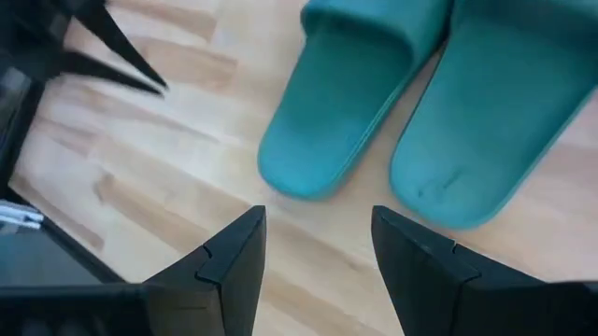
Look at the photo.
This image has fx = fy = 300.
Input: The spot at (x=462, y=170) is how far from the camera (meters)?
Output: 0.215 meters
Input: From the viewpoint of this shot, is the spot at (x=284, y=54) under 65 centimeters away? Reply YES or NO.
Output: YES
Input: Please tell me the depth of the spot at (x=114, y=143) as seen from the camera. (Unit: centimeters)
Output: 38.2 centimeters
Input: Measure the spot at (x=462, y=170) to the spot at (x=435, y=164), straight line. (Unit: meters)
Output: 0.019 meters
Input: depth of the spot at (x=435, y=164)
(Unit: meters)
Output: 0.218 meters
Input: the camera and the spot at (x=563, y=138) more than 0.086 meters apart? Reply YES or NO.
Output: YES
